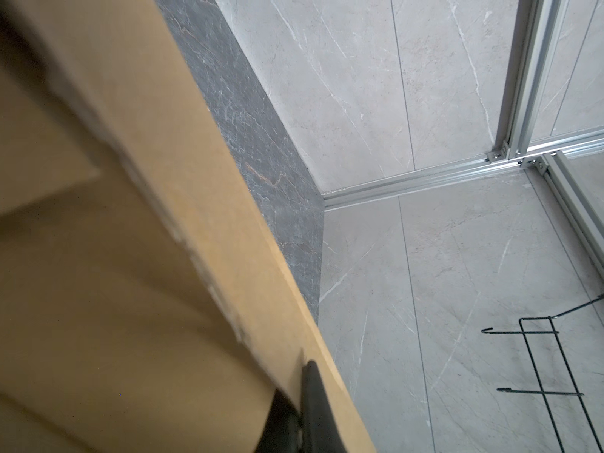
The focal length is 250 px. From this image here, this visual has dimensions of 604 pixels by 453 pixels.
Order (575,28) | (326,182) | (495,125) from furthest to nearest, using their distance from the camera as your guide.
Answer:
(326,182), (495,125), (575,28)

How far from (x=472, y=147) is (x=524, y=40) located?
0.193 meters

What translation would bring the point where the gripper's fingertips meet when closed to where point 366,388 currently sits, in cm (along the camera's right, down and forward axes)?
(11.8, 22.5, 36.6)

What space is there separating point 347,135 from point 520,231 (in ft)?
1.224

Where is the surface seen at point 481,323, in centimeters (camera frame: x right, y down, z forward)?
(30.8, 15.6, 43.4)

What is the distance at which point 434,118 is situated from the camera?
49.7 cm

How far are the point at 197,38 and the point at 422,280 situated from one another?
0.525m

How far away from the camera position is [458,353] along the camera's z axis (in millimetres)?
427

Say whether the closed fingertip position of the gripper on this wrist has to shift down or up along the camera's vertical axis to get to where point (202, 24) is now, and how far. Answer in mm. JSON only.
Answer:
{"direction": "up", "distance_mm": 288}

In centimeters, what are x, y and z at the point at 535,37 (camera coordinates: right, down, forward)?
(32.8, -24.7, 35.8)

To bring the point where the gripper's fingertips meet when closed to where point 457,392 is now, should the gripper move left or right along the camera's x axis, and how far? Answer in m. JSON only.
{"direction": "right", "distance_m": 0.249}

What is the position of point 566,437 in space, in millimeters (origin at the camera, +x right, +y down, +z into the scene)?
(348, 259, 333)

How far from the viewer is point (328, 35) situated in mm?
404

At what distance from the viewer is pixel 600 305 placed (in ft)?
1.252

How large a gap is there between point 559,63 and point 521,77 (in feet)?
0.178

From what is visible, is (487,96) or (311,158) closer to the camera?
(487,96)

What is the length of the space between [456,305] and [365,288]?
0.559 feet

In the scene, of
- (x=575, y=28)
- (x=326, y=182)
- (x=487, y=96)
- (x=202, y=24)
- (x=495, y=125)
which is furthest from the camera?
(x=326, y=182)

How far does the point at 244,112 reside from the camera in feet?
1.233

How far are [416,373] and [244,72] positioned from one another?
54.4 centimetres

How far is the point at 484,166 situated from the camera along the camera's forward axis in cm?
54.3

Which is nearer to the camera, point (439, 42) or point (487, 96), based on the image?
point (439, 42)

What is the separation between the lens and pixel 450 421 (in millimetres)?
391

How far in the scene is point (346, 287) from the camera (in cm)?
57.2

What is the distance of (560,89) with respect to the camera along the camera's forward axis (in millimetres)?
434

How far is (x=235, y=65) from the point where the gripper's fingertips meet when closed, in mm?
399
